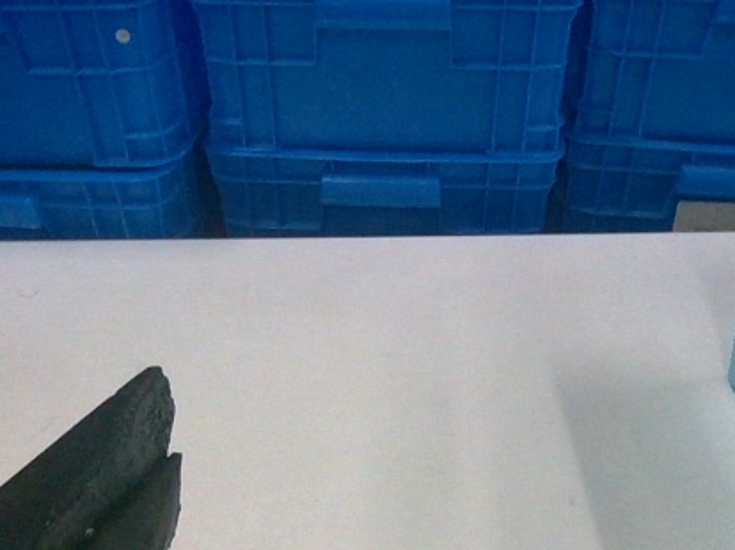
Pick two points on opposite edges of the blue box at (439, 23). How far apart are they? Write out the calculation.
Real span ≈ 29.0 cm
Edge pixels: (201, 23), (570, 23)
Span in the image = 570 − 201 = 369 px
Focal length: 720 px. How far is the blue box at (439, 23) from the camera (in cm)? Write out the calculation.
Depth = focal length × real span ÷ span in the image = 720 × 29.0 ÷ 369 = 56.6 cm
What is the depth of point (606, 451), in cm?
40.2
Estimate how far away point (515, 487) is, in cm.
38.1
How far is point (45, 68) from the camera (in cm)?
53.4
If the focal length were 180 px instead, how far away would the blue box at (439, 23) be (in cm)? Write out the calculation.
Depth = focal length × real span ÷ span in the image = 180 × 29.0 ÷ 369 = 14.1 cm
